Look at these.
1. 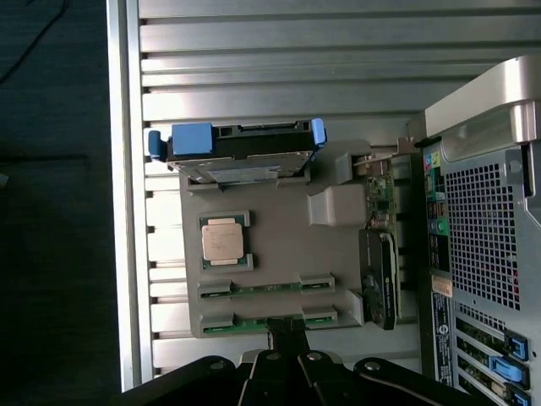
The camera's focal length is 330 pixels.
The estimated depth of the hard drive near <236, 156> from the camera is 22cm.
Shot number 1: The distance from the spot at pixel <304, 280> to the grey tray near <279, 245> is 5cm.
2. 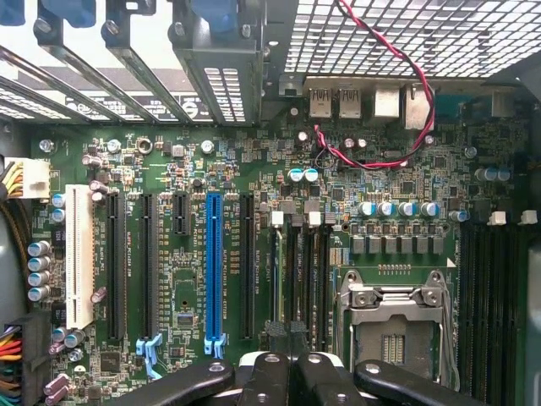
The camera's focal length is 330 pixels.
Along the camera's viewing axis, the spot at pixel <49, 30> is 10cm out.
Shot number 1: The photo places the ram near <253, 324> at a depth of 35cm.
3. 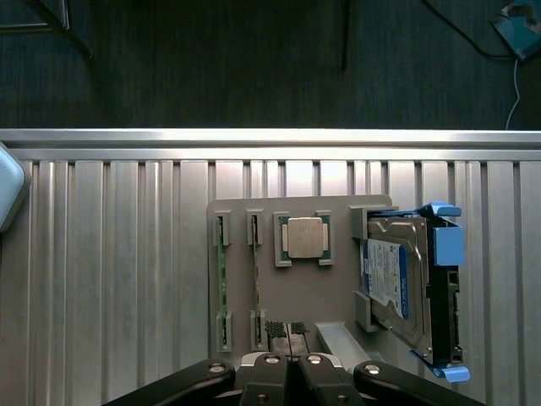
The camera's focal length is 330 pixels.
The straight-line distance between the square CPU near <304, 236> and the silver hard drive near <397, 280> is 11cm.
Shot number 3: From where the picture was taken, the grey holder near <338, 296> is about 37cm away.
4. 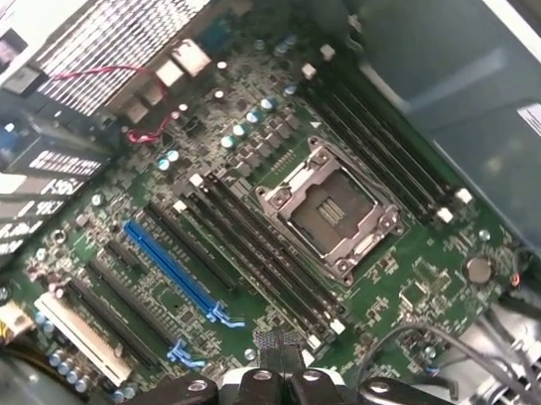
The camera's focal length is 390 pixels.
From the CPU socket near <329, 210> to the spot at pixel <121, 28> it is 19cm.
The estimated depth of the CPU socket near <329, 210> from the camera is 31cm.
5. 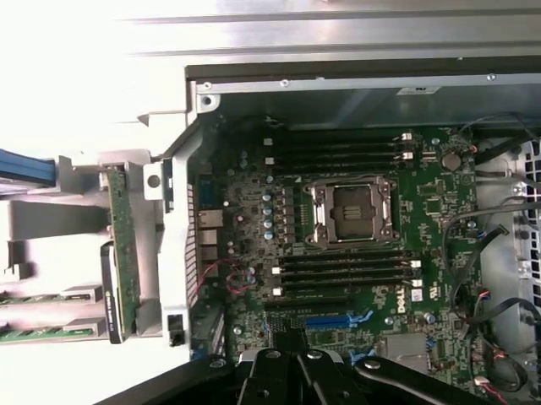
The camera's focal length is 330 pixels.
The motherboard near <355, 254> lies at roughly 36cm from the camera.
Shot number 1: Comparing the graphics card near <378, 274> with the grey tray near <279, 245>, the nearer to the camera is the graphics card.
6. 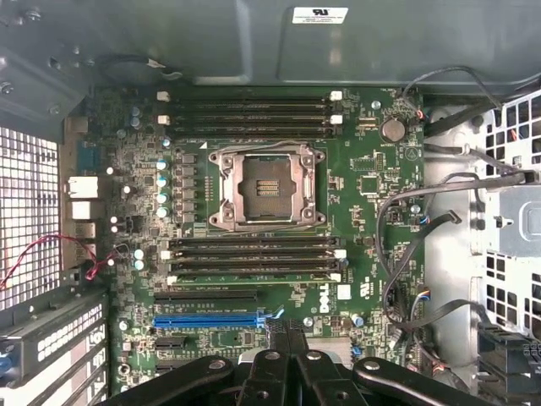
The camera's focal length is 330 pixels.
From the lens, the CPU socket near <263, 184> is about 30cm away.
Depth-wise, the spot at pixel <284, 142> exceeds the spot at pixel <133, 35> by 8cm.
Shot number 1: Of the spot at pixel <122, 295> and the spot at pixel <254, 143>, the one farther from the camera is the spot at pixel <122, 295>.
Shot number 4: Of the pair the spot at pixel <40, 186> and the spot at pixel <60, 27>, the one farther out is the spot at pixel <40, 186>.
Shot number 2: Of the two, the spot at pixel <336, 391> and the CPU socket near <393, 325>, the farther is the CPU socket near <393, 325>.
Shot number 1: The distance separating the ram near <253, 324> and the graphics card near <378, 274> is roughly 14cm.
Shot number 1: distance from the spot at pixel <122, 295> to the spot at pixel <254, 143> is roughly 26cm
